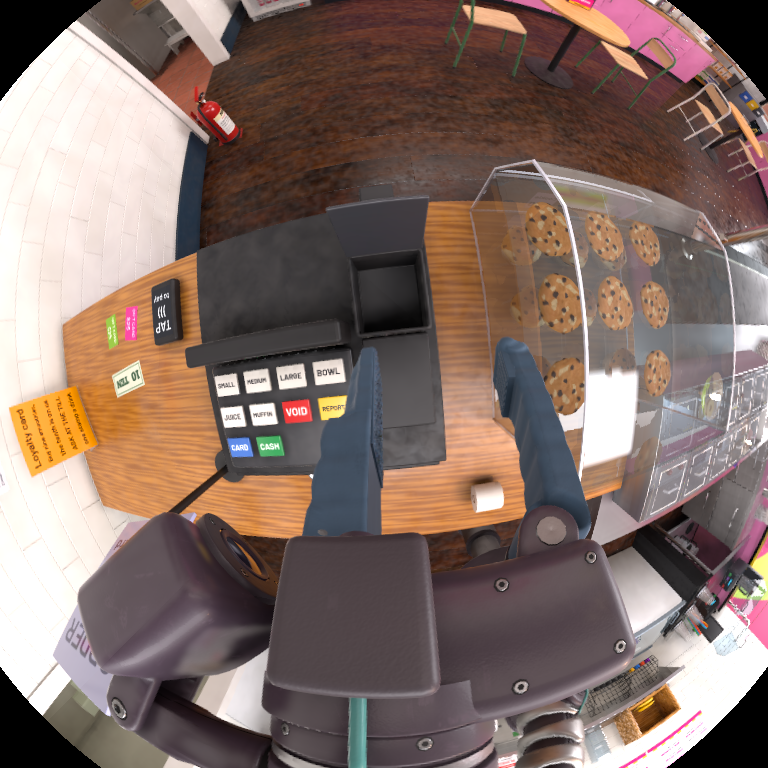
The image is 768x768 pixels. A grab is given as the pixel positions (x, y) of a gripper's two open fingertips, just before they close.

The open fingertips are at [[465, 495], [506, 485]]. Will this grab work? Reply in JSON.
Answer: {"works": true}

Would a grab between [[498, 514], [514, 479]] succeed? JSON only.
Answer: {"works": false, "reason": "misses"}

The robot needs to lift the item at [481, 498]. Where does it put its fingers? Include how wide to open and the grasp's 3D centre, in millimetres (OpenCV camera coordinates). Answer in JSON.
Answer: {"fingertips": [[468, 501], [503, 485]], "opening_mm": 77, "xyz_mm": [203, 219, 520]}

